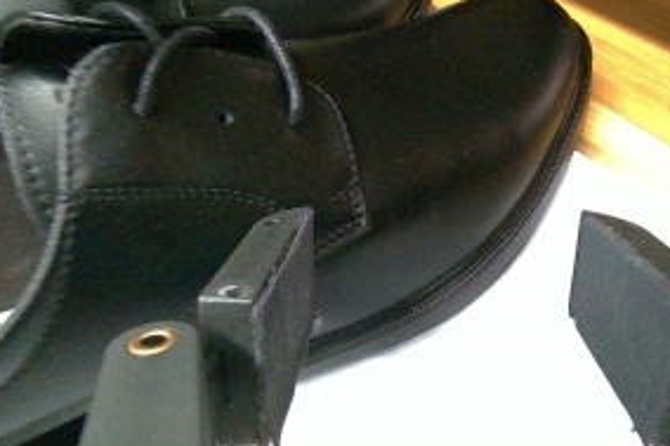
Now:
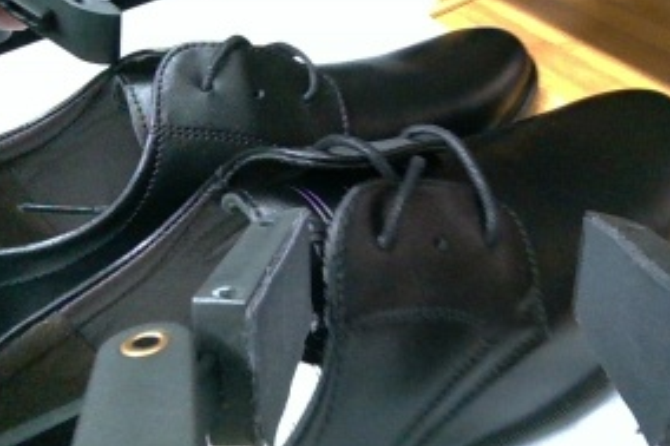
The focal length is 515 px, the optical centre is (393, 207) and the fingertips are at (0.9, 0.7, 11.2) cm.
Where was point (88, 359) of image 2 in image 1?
out of view
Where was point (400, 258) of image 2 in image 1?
[165, 129]
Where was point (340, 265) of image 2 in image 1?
[75, 126]
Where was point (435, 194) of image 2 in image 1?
[217, 65]
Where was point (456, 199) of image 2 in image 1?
[248, 73]
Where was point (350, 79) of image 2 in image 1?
out of view
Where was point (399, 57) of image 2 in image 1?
out of view
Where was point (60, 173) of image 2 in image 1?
out of view
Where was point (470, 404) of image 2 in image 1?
[282, 300]
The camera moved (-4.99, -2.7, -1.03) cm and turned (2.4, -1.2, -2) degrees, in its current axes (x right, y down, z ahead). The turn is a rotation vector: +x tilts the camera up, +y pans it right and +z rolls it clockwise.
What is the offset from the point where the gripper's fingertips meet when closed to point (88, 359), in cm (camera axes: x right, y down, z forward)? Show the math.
In image 1: out of view, so can't triangulate
Depth ~ 12.9 cm
Right of the camera = (x - centre x) * depth / focal length = (88 - 393) * 12.9 / 515 = -7.6 cm
Down from the camera = (y - centre y) * depth / focal length = (359 - 207) * 12.9 / 515 = 3.8 cm
Offset = (right, down, depth) - fingertips = (-7.6, 3.8, 12.9) - (0.9, 0.7, 11.2) = (-8.5, 3.1, 1.7) cm
Would closing now pinch that exact spot? no
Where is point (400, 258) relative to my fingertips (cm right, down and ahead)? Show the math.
In image 1: (165, 129)
Lens distortion: small
Corrected for the turn = (165, 129) rotated by (-2.4, 1.2, 2) degrees = (181, 144)
Shift in x = 181 - 400 = -219 px
Pixels from centre = 181 - 393 = -212 px
Depth = (focal length * move right - pixels from centre * move ahead) / shift = (515 * (-4.99) - (-212) * (-1.03)) / (-219) = (-2569.85 - 218.36) / (-219) = -2788.21 / (-219) = 12.7 cm
Right of the camera = (x - centre x) * depth / focal length = (400 - 393) * 12.7 / 515 = 0.2 cm
Down from the camera = (y - centre y) * depth / focal length = (258 - 207) * 12.7 / 515 = 1.3 cm
Offset = (right, down, depth) - fingertips = (0.2, 1.3, 12.7) - (0.9, 0.7, 11.2) = (-0.7, 0.6, 1.5) cm
Would closing now pinch that exact spot? maybe
